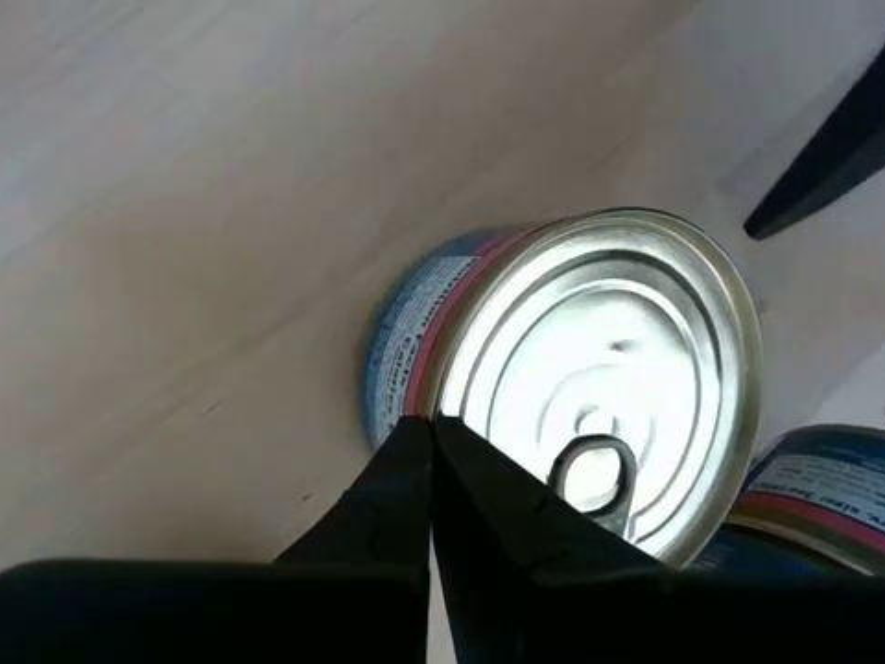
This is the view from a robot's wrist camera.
What does the lid seen at (605, 349) measure across? Answer in centimetres. Number only.
5.0
Checking: how far is the lid seen at (605, 349) from my camera right now? Answer in centimetres. Number only.
12.7
